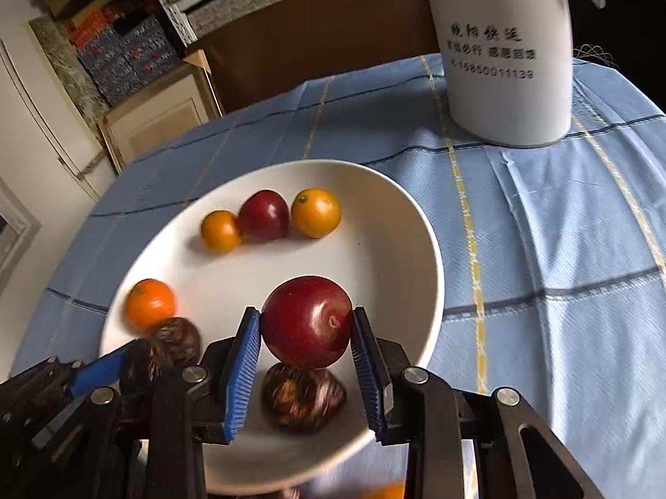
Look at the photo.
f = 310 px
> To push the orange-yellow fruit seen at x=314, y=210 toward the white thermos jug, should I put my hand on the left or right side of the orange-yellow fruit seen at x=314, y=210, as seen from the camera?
left
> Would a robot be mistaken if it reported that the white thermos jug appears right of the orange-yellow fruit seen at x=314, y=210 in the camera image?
no
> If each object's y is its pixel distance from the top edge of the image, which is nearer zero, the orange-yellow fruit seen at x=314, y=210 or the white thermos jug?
the white thermos jug
